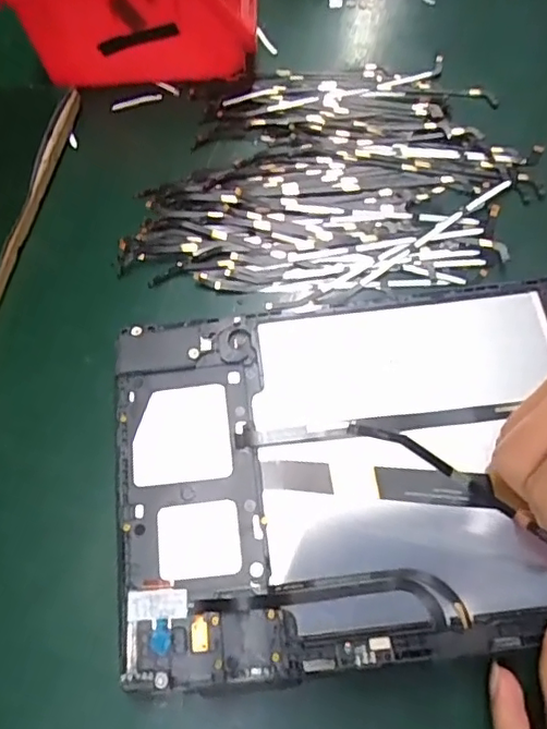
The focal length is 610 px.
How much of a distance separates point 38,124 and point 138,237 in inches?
3.97

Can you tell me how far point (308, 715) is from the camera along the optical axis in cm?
24.5

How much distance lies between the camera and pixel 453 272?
318 mm

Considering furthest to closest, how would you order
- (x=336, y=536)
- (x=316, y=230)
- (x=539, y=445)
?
(x=316, y=230), (x=336, y=536), (x=539, y=445)

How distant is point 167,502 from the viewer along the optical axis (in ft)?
0.830

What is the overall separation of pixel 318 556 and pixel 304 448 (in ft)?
0.144

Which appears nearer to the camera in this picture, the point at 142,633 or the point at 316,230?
the point at 142,633

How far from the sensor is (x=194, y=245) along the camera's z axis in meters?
0.329

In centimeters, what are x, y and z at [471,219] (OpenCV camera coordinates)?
(10.5, -7.8, 32.7)

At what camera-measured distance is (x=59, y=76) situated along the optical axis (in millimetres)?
373

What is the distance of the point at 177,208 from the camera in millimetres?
340

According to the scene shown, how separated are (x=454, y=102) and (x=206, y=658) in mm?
323

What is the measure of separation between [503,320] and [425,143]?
0.126 m

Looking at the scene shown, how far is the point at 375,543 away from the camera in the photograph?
0.809ft

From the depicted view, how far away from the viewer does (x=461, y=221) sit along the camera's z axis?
32.6 cm

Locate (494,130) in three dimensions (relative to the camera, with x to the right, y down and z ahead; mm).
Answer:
(127, -135, 350)

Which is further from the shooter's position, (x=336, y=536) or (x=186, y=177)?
(x=186, y=177)

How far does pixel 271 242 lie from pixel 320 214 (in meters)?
0.033

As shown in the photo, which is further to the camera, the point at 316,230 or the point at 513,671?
the point at 316,230

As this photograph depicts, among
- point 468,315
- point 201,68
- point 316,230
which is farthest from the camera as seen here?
point 201,68

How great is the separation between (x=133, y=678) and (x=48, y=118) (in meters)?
0.306

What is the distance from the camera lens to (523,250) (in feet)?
1.043

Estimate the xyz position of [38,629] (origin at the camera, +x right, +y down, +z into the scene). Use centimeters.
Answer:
(-10.1, 11.3, 26.2)
